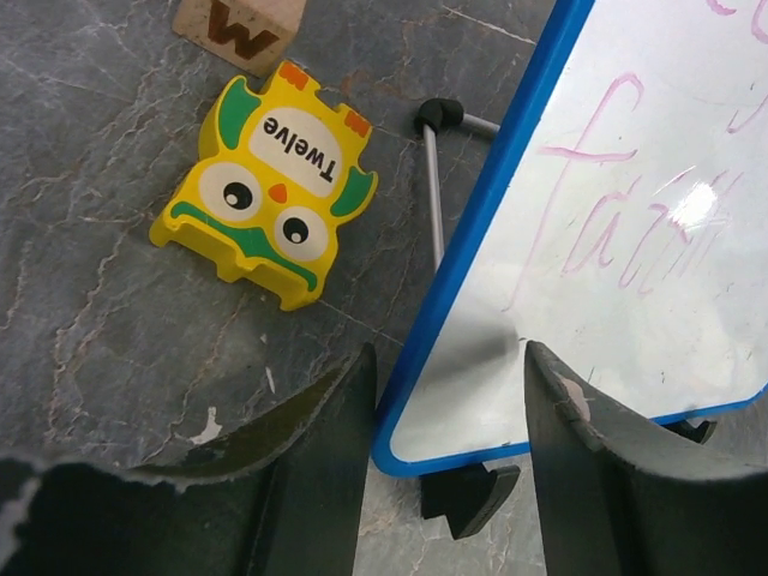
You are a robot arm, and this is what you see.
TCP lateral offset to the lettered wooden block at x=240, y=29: Left 62 millimetres
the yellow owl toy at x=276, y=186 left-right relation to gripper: Left
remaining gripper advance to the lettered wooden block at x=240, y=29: 79 millimetres
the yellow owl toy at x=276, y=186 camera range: 154 millimetres
